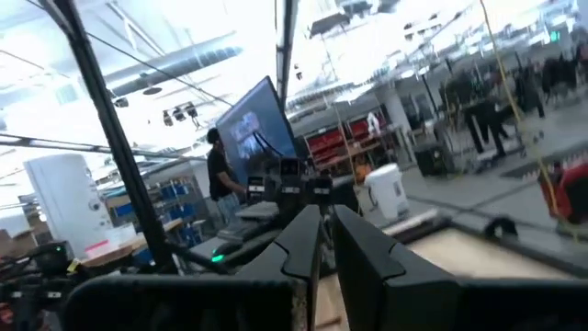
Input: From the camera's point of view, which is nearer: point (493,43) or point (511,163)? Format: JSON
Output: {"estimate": "point (511,163)"}
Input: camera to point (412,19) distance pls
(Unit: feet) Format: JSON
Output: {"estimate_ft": 16.5}
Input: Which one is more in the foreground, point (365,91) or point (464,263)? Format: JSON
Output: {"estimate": "point (464,263)"}
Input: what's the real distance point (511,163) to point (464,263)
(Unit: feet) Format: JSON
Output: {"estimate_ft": 14.5}
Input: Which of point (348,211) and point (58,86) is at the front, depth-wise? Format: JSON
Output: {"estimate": "point (348,211)"}
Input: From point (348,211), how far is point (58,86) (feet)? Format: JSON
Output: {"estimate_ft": 13.4}
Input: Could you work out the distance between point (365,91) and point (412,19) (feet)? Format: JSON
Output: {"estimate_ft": 4.7}
